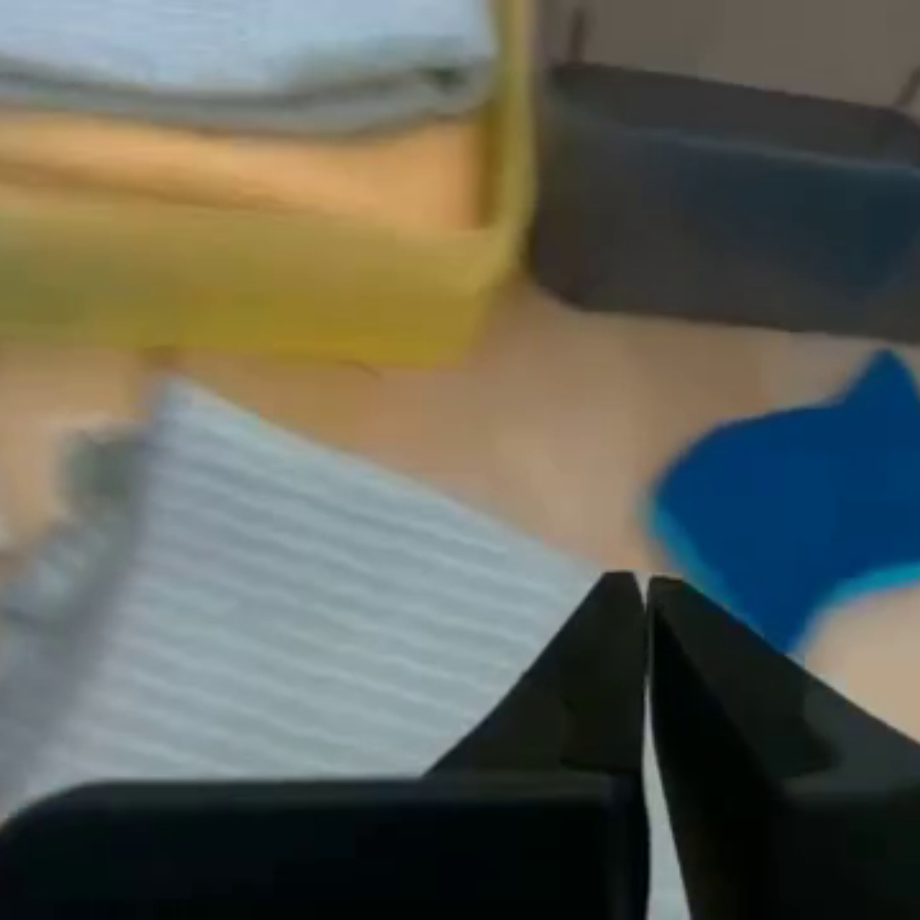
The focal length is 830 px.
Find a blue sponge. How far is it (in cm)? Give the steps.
Location: (829, 499)
Edges: (782, 412), (874, 588)
Apparent span = sqrt((874 - 782)^2 + (588 - 412)^2) = 199 px
True span: about 6.0 cm
Distance = focal length * true span / apparent span = 830 * 6.0 / 199 = 25.0 cm
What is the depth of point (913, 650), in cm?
24.4
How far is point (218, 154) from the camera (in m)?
0.229
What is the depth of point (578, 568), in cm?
23.6
